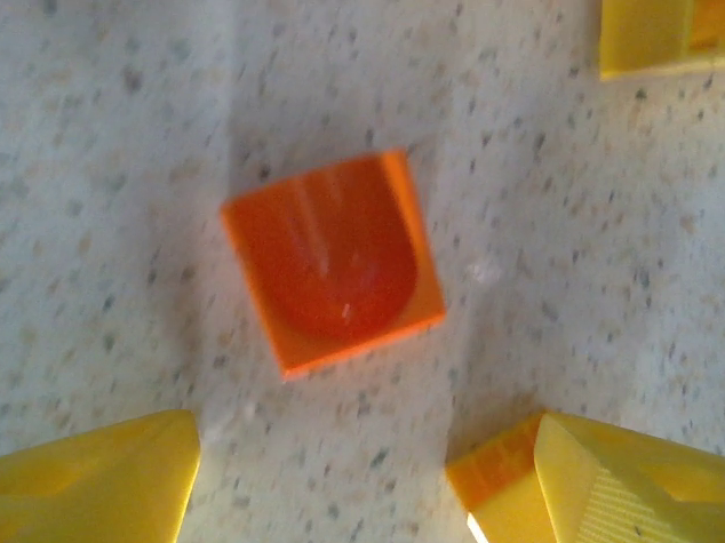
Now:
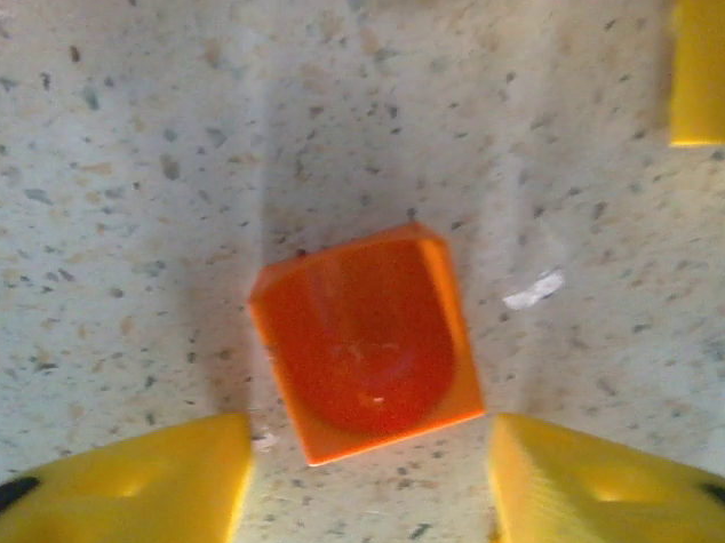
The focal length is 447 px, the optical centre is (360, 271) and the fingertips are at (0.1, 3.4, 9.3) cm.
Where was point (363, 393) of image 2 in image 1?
[331, 303]
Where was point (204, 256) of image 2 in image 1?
[166, 170]
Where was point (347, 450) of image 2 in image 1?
[317, 358]
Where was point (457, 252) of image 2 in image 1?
[416, 172]
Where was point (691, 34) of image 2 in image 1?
out of view
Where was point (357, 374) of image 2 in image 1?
[326, 284]
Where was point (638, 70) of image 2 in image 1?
[571, 10]
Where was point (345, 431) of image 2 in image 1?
[315, 339]
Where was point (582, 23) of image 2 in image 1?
out of view
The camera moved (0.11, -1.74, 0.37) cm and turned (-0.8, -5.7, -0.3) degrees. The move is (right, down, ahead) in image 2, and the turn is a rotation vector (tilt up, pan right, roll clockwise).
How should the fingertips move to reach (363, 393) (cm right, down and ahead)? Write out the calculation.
In image 1: (331, 303)
Lens distortion: small
Without the rotation = (331, 303) rotated by (0.8, 5.7, 0.3) degrees = (375, 297)
Parallax in y = 297 − 393 = -96 px
Pixels from centre = 297 − 271 = 26 px
Depth = (focal length × move down − pixels from centre × move ahead) ÷ parallax = (447 × (-1.74) − 26 × 0.37) ÷ (-96) = (-777.78 − 9.62) ÷ (-96) = -787.4 ÷ (-96) = 8.2 cm
Right of the camera = (x − centre x) × depth ÷ focal length = (363 − 360) × 8.2 ÷ 447 = 0.1 cm
Down from the camera = (y − centre y) × depth ÷ focal length = (393 − 271) × 8.2 ÷ 447 = 2.2 cm
Offset = (right, down, depth) − fingertips = (0.1, 2.2, 8.2) − (0.1, 3.4, 9.3) = (0.0, -1.2, -1.1) cm
Would closing now pinch that exact spot? maybe
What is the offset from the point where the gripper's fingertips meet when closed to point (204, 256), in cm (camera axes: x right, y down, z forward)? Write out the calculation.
In image 1: (166, 170)
Lens distortion: small
Without the rotation = (166, 170) rotated by (0.8, 5.7, 0.3) degrees = (217, 166)
Parallax in y = 166 − 256 = -90 px
Pixels from centre = 166 − 271 = -105 px
Depth = (focal length × move down − pixels from centre × move ahead) ÷ parallax = (447 × (-1.74) − (-105) × 0.37) ÷ (-90) = (-777.78 − (-38.85)) ÷ (-90) = -738.93 ÷ (-90) = 8.2 cm
Right of the camera = (x − centre x) × depth ÷ focal length = (204 − 360) × 8.2 ÷ 447 = -2.9 cm
Down from the camera = (y − centre y) × depth ÷ focal length = (256 − 271) × 8.2 ÷ 447 = -0.3 cm
Offset = (right, down, depth) − fingertips = (-2.9, -0.3, 8.2) − (0.1, 3.4, 9.3) = (-3.0, -3.7, -1.1) cm
Would closing now pinch that exact spot? no
